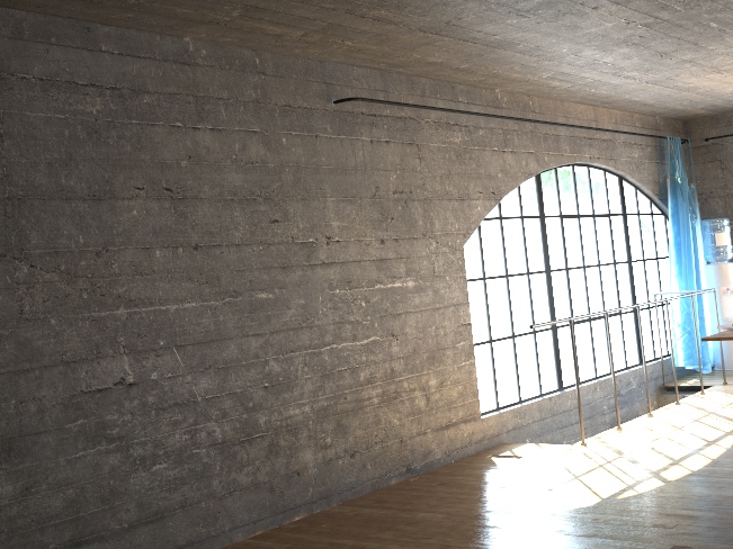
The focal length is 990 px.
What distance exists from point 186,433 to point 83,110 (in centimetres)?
158

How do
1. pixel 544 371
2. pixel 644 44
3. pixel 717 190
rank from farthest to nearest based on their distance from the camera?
pixel 544 371, pixel 717 190, pixel 644 44

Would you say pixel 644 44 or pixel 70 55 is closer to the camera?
pixel 70 55

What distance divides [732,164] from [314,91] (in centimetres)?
576

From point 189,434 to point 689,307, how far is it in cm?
587

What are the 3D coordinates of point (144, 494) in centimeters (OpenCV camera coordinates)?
(-100, 99, 454)

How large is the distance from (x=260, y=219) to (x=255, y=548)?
166 centimetres

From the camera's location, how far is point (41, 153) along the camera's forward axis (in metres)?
4.24

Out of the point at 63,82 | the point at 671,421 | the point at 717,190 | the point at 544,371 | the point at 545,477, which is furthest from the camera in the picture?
the point at 544,371

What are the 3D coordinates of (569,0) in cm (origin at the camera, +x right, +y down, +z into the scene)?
(102, -138, 493)

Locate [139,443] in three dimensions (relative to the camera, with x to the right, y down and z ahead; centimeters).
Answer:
(-103, 76, 454)

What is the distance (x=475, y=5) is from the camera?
191 inches

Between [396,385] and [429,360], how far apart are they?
379 mm

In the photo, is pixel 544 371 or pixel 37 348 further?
pixel 544 371

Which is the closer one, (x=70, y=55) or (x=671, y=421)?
(x=70, y=55)

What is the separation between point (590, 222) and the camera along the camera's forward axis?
3681 centimetres

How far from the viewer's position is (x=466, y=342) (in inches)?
263

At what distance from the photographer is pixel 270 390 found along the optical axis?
5214 mm

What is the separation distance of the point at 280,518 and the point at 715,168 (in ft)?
21.7

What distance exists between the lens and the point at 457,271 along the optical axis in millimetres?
6675

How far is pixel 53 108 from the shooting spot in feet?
14.1

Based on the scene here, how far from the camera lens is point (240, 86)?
205 inches

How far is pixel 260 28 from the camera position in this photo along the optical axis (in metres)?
4.89
